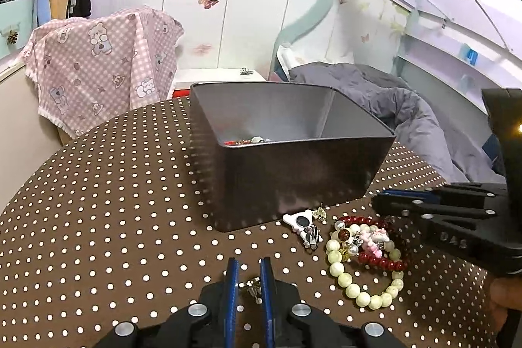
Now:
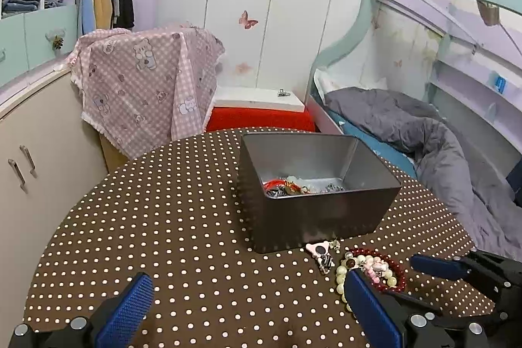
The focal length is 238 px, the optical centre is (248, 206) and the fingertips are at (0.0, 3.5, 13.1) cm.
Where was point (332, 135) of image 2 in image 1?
[301, 84]
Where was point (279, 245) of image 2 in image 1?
[248, 219]
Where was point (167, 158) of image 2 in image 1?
[112, 132]
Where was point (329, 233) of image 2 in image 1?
[311, 200]
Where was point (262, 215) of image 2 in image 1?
[222, 179]
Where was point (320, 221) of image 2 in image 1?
[299, 184]
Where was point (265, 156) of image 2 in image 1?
[223, 112]
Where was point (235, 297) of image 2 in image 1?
[194, 294]
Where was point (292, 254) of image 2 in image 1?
[266, 230]
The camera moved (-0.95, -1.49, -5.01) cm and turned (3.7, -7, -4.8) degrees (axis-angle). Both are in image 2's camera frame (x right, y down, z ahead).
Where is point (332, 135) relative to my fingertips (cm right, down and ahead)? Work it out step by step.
In image 1: (301, 84)
Lens distortion: too large to triangulate
Estimated depth ≈ 24.6 cm
Right of the camera ≈ 9.3 cm
Down from the camera ≈ -7.9 cm
Offset = (right, down, depth) - fingertips = (9.3, -7.9, 24.6) - (0.0, 3.5, 13.1) = (9.3, -11.4, 11.5) cm
Between the fingers? no
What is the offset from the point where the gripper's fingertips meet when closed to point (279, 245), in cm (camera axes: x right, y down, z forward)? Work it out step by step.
In image 1: (248, 219)
Lens distortion: small
Corrected for the turn = (248, 219) rotated by (-3.7, 7, 4.8) degrees = (276, 236)
Disparity in y = 236 - 245 = -9 px, too small to triangulate
Estimated depth ≈ 20.4 cm
Right of the camera = (x - centre x) · depth / focal length = (279 - 248) · 20.4 / 238 = 2.7 cm
Down from the camera = (y - centre y) · depth / focal length = (245 - 206) · 20.4 / 238 = 3.3 cm
Offset = (right, down, depth) - fingertips = (2.7, 3.3, 20.4) - (0.0, 3.5, 13.1) = (2.7, -0.2, 7.3) cm
Between the fingers? no
